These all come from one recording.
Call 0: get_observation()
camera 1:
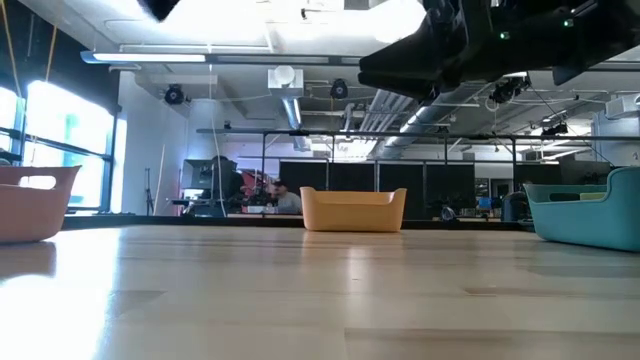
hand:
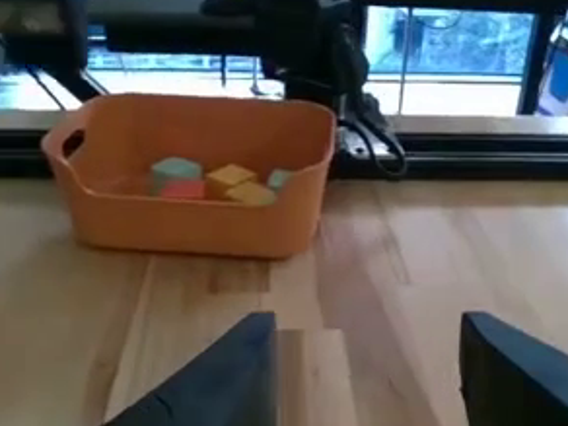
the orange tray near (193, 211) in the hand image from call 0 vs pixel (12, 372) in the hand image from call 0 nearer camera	pixel (12, 372) in the hand image from call 0
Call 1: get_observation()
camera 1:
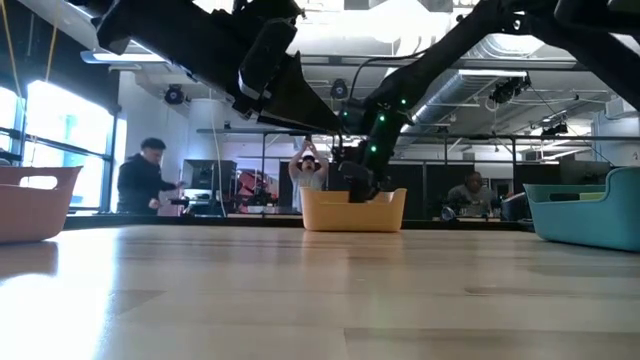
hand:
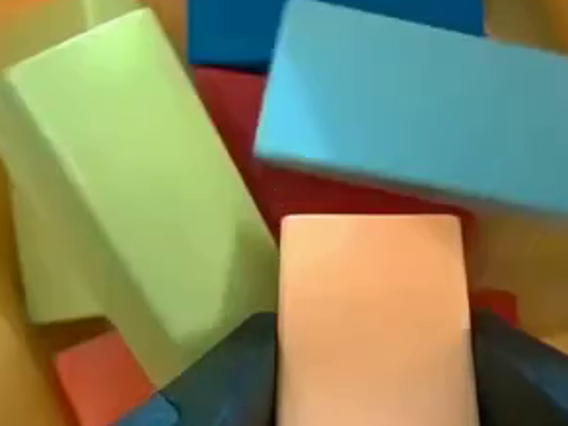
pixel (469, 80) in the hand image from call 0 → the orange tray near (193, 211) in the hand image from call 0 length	3190mm
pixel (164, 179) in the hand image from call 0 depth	520mm
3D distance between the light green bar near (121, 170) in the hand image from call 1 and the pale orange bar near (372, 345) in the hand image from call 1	49mm
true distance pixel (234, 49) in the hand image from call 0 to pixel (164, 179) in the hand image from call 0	435mm
